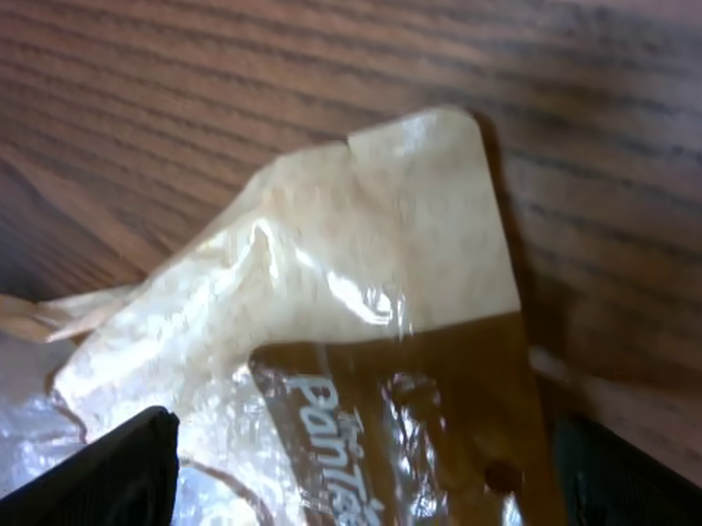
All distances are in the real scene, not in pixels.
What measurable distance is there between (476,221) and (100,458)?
8.5 cm

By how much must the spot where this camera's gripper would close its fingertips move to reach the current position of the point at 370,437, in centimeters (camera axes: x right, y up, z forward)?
(0.0, -1.0, 2.6)

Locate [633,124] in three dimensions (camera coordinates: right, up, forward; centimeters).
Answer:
(5.8, 2.8, 9.4)

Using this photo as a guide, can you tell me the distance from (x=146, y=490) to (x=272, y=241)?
0.205 feet

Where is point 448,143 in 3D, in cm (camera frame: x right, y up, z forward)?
(2.3, 2.8, 10.9)

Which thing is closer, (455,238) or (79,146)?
(455,238)

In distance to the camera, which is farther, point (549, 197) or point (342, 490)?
point (342, 490)

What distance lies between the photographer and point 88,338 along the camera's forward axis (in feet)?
0.492

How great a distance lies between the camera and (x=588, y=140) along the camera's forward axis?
0.098m

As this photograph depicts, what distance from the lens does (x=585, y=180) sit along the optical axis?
0.326 ft

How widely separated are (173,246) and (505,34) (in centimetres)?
11.1

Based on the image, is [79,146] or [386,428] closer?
[386,428]

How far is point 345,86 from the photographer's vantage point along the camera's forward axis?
117 mm

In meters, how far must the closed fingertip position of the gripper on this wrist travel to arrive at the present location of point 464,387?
0.029

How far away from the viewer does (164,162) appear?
0.145m

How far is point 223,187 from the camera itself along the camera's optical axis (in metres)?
0.138

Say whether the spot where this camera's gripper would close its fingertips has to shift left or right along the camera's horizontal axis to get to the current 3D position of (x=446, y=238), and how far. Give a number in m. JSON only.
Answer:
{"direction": "right", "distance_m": 0.018}

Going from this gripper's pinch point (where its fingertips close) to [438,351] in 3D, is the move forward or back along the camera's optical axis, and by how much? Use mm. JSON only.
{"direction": "forward", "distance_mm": 18}

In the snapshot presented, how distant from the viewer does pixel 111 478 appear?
0.241ft

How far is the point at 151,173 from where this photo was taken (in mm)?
148

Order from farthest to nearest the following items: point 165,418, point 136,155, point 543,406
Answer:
point 136,155 → point 543,406 → point 165,418

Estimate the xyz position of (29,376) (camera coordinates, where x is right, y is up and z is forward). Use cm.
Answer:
(-10.4, -3.7, 15.9)

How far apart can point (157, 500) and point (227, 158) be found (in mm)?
87

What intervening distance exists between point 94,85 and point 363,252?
10.3cm

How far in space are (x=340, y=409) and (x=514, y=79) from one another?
0.292 ft

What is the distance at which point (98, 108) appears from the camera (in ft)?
0.496

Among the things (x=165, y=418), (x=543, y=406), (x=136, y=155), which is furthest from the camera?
(x=136, y=155)
